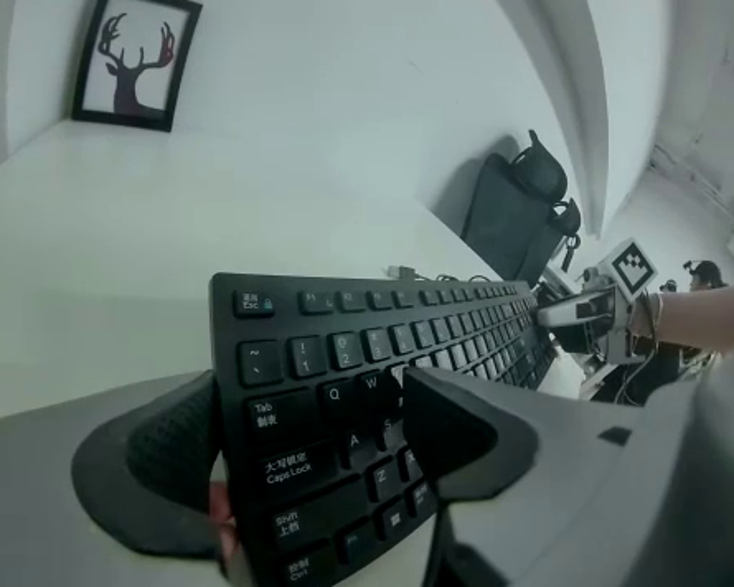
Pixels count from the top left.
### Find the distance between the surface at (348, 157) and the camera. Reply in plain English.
The surface at (348, 157) sits 492 millimetres from the camera.

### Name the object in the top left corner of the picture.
It is a black-framed picture of a deer's head with antlers.

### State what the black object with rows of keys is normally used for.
It is normally used for typing text and commands into a computer.

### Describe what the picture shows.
A black keyboard is held by gripper jaws over a white surface, with a framed deer picture at the back left, a dark bag-like object at the back right, and a person's arm with another device on the right.

